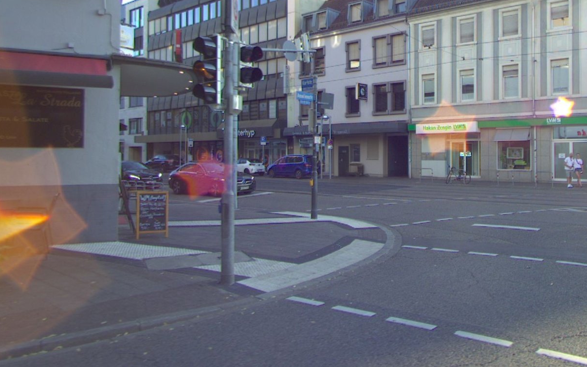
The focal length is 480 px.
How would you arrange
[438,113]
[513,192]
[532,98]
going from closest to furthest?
[513,192]
[532,98]
[438,113]

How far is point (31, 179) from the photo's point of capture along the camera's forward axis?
8590mm

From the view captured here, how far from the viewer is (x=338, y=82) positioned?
3748cm

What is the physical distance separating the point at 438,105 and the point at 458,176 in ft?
19.9

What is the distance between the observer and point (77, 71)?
6952 millimetres

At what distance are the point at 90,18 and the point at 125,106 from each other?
55508 mm

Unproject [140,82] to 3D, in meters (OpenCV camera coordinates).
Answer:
(-3.72, -2.40, 12.24)

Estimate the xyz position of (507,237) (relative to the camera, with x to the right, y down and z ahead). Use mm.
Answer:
(3978, 983, 8603)

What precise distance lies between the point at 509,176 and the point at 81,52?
22.8 metres

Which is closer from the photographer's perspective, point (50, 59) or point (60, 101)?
point (50, 59)

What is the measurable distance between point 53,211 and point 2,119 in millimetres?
1658

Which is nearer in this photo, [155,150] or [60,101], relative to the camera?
[60,101]

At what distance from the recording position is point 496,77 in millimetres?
28481

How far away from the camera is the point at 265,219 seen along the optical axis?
11.6 meters

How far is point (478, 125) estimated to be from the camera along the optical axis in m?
29.4

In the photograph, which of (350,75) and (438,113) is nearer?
(438,113)

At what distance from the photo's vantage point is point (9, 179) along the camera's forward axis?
8.51 m

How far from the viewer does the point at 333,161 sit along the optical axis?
129 ft

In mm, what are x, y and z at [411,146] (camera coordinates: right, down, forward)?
(8345, -2463, 33113)

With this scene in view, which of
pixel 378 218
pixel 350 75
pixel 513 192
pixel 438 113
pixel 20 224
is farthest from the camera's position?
pixel 350 75

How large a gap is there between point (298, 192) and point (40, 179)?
1161 cm

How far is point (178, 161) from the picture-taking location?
47.9 meters

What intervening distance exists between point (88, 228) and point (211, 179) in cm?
1155
